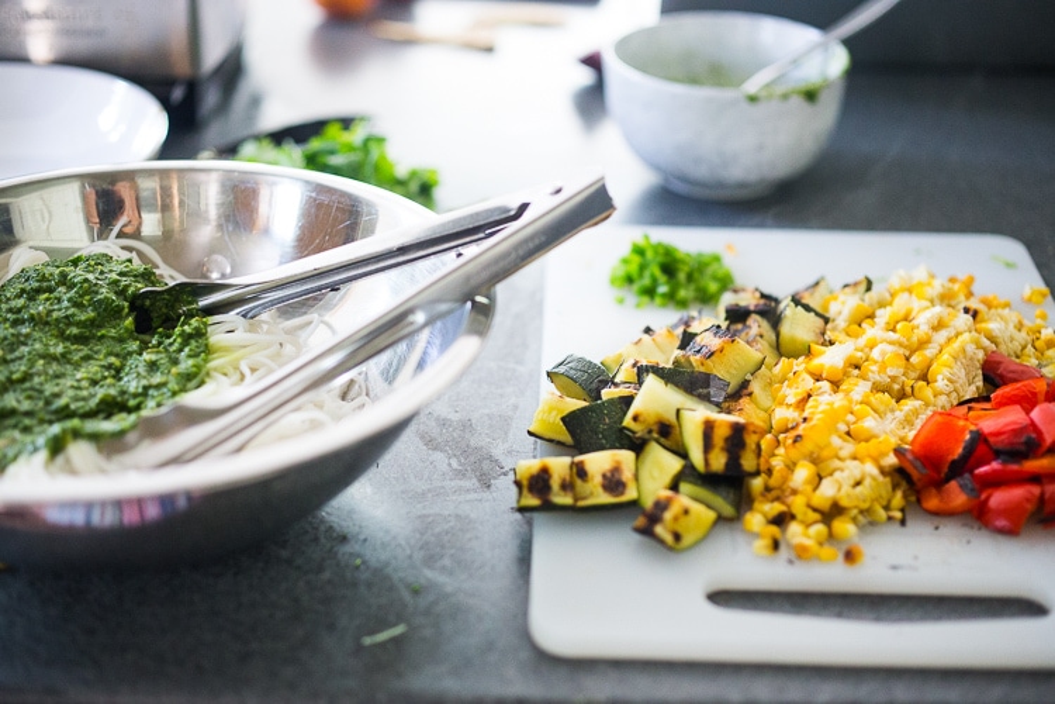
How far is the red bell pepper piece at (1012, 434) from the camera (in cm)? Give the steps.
Edges: (995, 409), (1024, 458)
Actual size ≈ 1.9 cm
Size in the image = √((1024 - 995)² + (458 - 409)²) = 57 px
Focal length ≈ 1520 px
Depth = focal length · actual size / size in the image = 1520 · 1.9 / 57 = 50.7 cm
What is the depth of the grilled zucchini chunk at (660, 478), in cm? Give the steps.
Edges: (669, 451), (639, 505)
Actual size ≈ 2.1 cm
Size in the image = √((669 - 639)² + (505 - 451)²) = 62 px
Depth = focal length · actual size / size in the image = 1520 · 2.1 / 62 = 51.5 cm
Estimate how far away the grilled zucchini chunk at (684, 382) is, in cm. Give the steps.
Edges: (637, 369), (727, 393)
Actual size ≈ 3.3 cm
Size in the image = √((727 - 637)² + (393 - 369)²) = 93 px
Depth = focal length · actual size / size in the image = 1520 · 3.3 / 93 = 53.9 cm
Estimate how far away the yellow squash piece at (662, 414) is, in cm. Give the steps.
Edges: (647, 375), (717, 411)
Actual size ≈ 2.7 cm
Size in the image = √((717 - 647)² + (411 - 375)²) = 79 px
Depth = focal length · actual size / size in the image = 1520 · 2.7 / 79 = 51.9 cm
